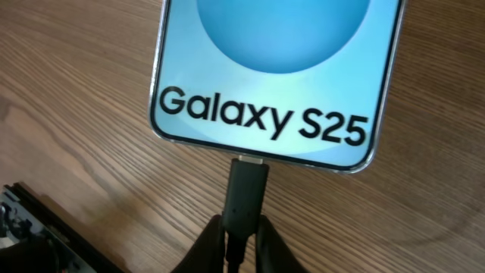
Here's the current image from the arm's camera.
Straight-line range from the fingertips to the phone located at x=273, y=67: 60 millimetres.
